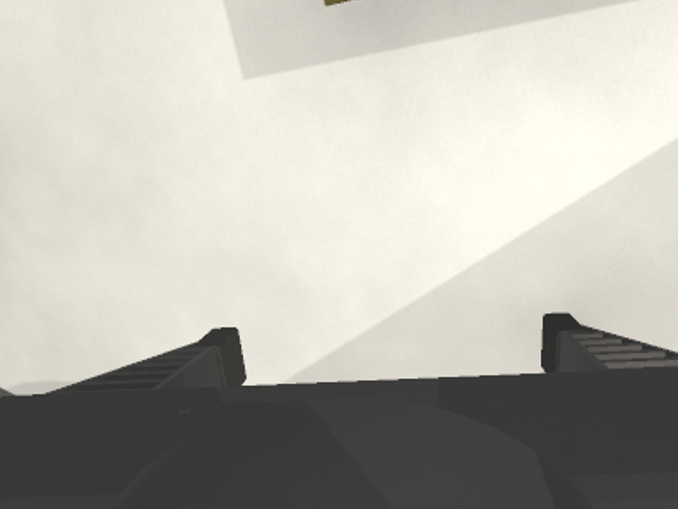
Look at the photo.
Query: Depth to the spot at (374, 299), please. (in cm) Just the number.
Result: 16.0
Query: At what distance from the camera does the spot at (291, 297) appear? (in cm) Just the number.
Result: 17.1
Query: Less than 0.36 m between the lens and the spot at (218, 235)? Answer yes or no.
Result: Yes
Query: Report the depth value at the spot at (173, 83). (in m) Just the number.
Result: 0.163
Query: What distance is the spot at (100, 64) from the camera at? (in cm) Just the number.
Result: 17.0
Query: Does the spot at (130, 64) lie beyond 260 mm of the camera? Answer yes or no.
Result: No
